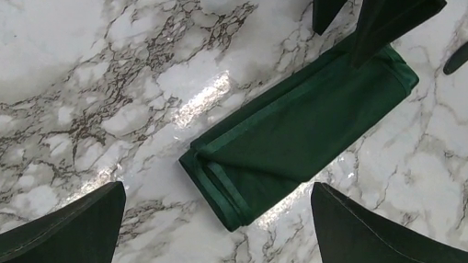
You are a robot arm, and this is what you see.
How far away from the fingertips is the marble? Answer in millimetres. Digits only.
215
